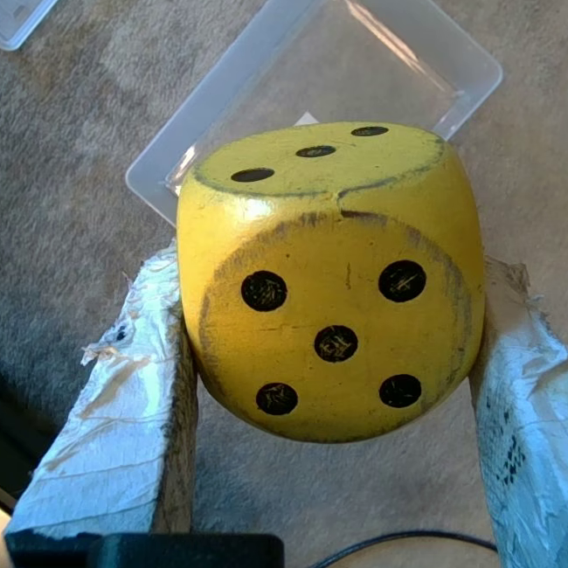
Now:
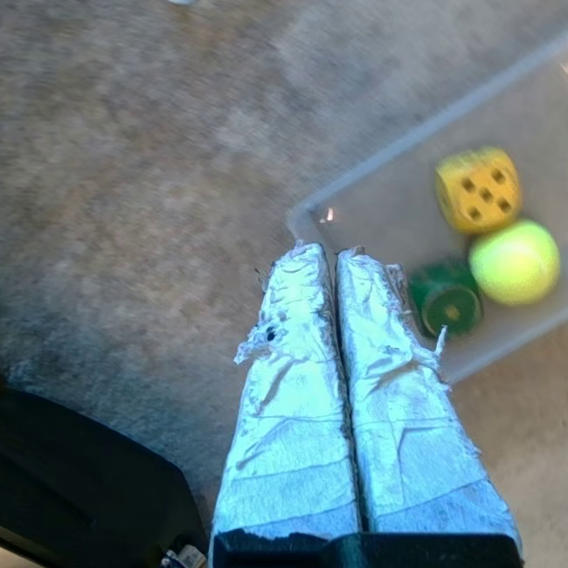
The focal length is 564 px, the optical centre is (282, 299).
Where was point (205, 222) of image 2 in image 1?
[85, 223]
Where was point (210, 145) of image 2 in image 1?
[72, 157]
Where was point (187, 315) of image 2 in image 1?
[92, 312]
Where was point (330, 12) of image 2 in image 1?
[136, 24]
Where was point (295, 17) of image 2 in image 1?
[110, 36]
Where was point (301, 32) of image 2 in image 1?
[118, 46]
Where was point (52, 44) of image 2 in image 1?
out of view
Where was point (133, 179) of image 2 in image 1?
[17, 203]
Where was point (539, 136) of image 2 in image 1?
[340, 70]
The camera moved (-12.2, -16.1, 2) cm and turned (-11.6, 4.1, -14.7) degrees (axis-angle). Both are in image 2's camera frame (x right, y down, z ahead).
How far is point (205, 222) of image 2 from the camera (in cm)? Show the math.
Same point in image 1: (85, 223)
Lens distortion: small
With the camera's turn undone = (85, 223) rotated by (11.6, -4.1, 14.7) degrees = (69, 40)
Shift in y = 40 - 222 = -182 px
Pixels from centre = 40 - 299 = -259 px
Depth = (focal length * move down - pixels from centre * move ahead) / shift = (564 * (-16.1) - (-259) * 2) / (-182) = (-9080.4 - (-518)) / (-182) = -8562.4 / (-182) = 47.0 cm
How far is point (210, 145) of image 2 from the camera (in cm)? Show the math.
Same point in image 1: (72, 157)
Lens distortion: small
With the camera's turn undone = (72, 157) rotated by (11.6, -4.1, 14.7) degrees = (68, -40)
Shift in y = -40 - 145 = -185 px
Pixels from centre = -40 - 299 = -339 px
Depth = (focal length * move down - pixels from centre * move ahead) / shift = (564 * (-16.1) - (-339) * 2) / (-185) = (-9080.4 - (-678)) / (-185) = -8402.4 / (-185) = 45.4 cm
